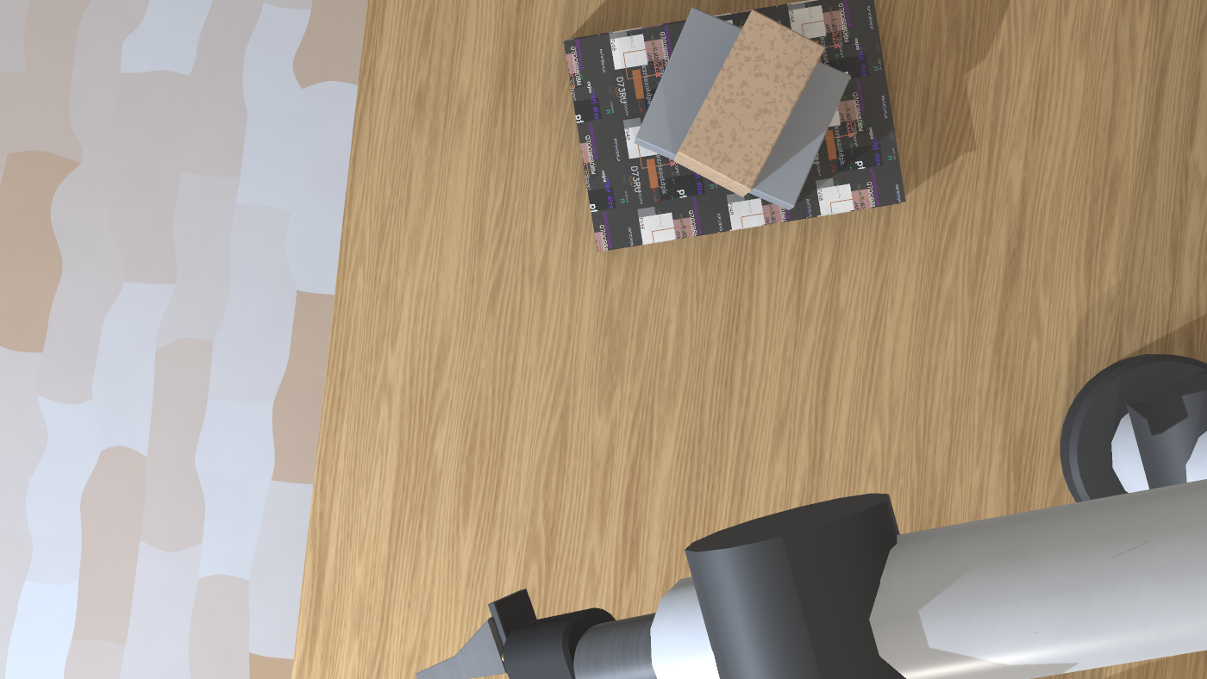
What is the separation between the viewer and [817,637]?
0.889m

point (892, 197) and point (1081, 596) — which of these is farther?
point (892, 197)

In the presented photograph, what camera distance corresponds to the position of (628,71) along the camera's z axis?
4.377ft

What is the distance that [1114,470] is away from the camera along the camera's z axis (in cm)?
132.4

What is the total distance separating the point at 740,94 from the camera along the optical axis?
1225mm

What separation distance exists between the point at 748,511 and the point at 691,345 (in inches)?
4.36

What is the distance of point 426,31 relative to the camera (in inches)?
53.43

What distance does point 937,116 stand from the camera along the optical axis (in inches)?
53.46

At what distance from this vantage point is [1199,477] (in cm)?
114.4

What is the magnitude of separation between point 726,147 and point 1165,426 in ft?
0.939

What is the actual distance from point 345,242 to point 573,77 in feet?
0.582

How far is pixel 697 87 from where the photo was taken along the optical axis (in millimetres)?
1296

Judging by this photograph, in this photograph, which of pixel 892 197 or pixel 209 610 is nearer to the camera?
pixel 892 197

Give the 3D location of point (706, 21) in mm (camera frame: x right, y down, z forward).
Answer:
(62, -190, 1295)

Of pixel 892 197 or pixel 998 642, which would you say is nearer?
pixel 998 642

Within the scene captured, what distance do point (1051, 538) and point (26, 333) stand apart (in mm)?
1386

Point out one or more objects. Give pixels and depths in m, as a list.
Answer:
- box [749,103]: 1.225 m

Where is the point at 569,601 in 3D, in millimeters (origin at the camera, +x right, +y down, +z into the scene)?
(-21, 165, 1362)
